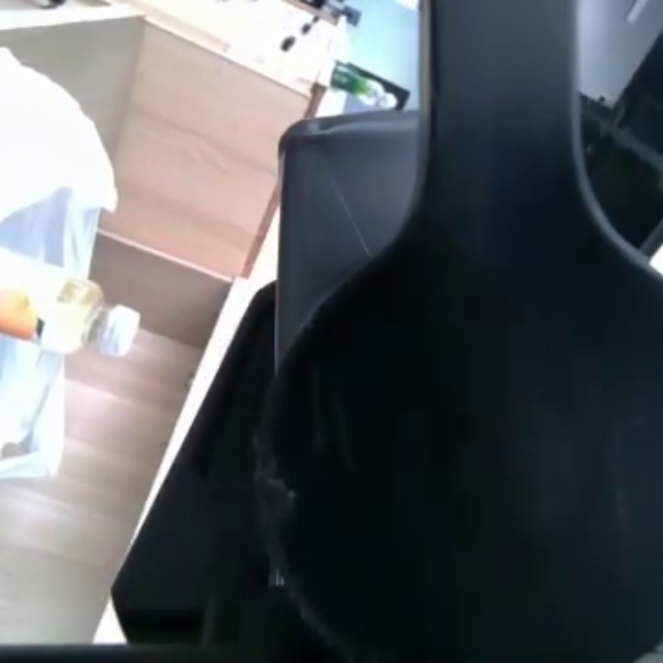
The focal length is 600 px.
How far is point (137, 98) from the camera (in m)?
0.87
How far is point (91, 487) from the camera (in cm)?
72.5
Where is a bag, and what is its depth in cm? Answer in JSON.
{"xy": [8, 185], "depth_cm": 41.3}
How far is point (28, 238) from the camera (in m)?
0.57
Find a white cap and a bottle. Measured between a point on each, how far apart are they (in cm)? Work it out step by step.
White cap: pixel (118, 323), depth ≈ 46.1 cm
Bottle: pixel (2, 291), depth ≈ 43.3 cm
Gap across the image ≈ 7.8 cm
Depth gap = 46.1 - 43.3 = 2.8 cm
Straight-line distance = sqrt(gap across the image^2 + depth gap^2) = sqrt(7.8^2 + 2.8^2) = 8.3 cm
